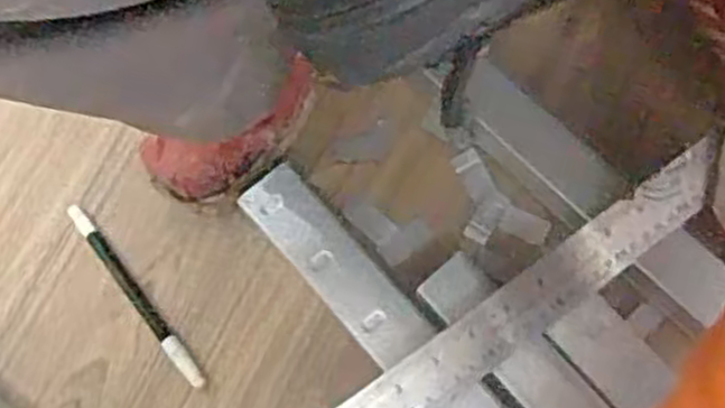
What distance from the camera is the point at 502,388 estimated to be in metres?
0.482

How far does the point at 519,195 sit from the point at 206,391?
0.236 metres

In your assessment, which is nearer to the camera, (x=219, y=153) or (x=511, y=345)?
(x=511, y=345)

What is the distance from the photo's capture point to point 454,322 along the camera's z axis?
1.600ft

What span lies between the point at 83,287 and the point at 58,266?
0.88 inches

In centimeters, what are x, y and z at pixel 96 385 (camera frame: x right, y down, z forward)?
(-16.6, 11.3, 54.4)

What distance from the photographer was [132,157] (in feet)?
1.910

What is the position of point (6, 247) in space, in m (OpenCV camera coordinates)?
(-0.231, 0.028, 0.572)

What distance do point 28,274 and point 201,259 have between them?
111 millimetres

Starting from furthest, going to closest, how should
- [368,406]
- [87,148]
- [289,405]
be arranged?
1. [87,148]
2. [289,405]
3. [368,406]

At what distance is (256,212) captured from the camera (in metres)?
0.529

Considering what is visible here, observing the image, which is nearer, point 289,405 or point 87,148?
point 289,405

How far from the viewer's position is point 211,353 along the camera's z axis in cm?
54.3

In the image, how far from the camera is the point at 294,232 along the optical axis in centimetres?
52.3

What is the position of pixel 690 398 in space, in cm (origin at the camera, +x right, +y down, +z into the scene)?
(13.4, 7.9, 33.8)

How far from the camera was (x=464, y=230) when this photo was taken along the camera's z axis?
549 mm

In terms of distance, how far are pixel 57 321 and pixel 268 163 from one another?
16.7 cm

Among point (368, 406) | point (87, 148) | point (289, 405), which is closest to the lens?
point (368, 406)

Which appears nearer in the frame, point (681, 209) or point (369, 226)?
point (681, 209)

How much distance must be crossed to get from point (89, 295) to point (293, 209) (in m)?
0.148

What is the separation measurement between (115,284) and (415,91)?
23.3 centimetres

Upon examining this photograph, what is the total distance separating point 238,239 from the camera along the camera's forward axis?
0.564m

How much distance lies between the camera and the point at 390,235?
0.553 metres
